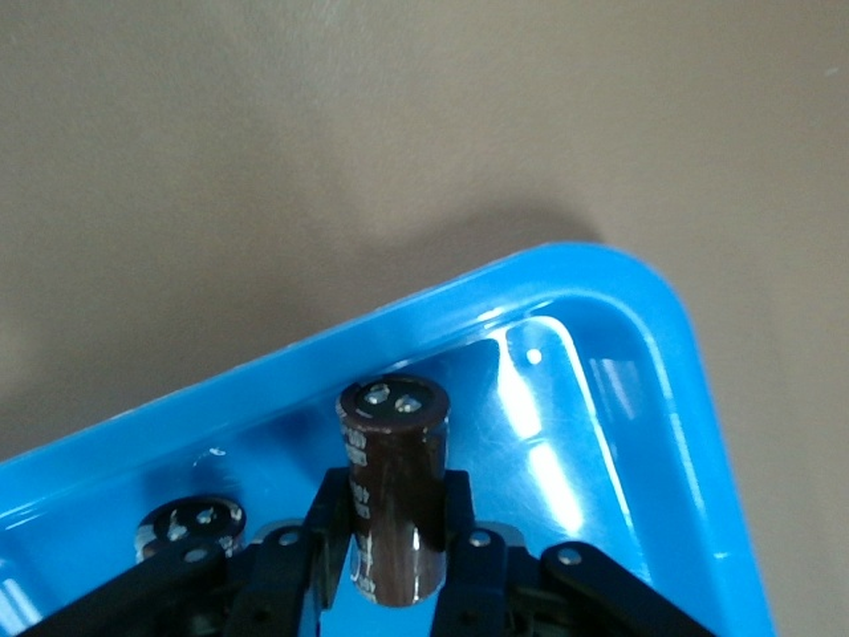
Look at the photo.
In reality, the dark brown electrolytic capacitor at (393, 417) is one inch wide.
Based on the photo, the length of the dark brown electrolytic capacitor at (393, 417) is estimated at three inches.
